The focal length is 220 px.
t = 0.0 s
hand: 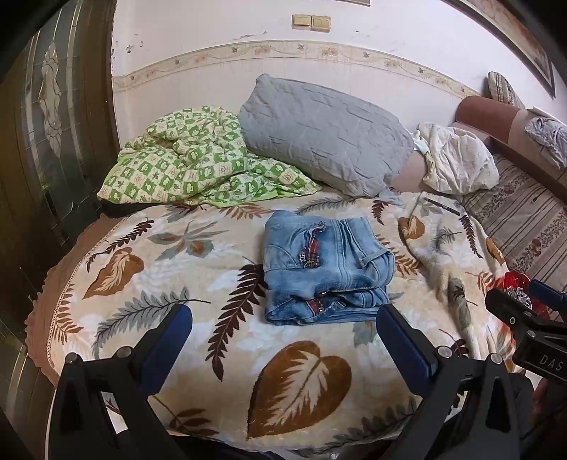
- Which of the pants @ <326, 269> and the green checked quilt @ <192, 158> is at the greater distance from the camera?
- The green checked quilt
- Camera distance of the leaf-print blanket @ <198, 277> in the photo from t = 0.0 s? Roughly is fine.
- 0.36 meters
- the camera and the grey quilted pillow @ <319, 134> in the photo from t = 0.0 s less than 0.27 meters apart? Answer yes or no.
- No
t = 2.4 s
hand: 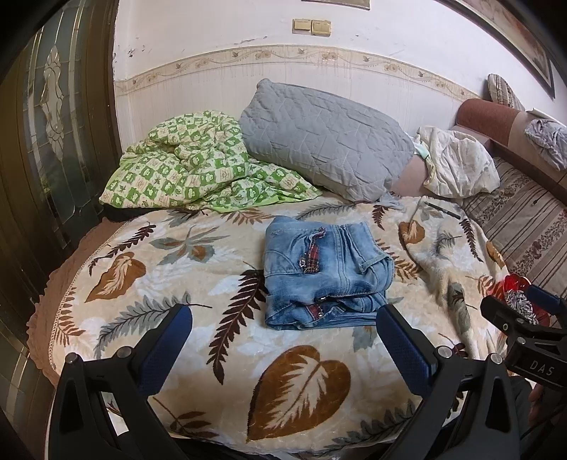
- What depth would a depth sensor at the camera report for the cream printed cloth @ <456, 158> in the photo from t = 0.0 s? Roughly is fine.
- 0.61 meters
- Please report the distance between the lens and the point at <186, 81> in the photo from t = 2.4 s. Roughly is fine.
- 0.77 meters
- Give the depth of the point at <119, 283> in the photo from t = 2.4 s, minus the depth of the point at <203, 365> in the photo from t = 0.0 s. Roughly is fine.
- 0.09 meters
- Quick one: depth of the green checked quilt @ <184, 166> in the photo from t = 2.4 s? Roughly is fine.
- 0.59 meters
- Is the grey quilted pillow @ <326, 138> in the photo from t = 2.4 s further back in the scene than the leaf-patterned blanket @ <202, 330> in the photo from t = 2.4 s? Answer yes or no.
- Yes
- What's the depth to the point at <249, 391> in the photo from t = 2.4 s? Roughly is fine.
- 0.22 meters
